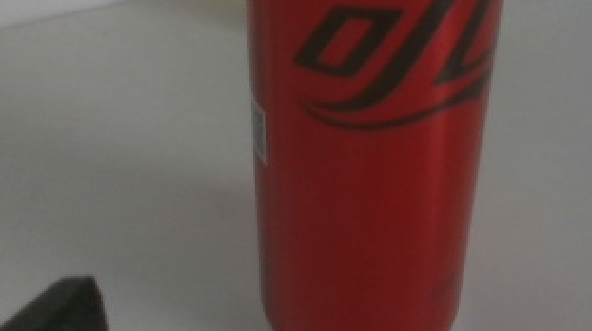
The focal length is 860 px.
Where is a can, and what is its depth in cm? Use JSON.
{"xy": [375, 52], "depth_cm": 17.5}
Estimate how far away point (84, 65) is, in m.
0.367
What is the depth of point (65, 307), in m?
0.104
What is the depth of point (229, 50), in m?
0.379
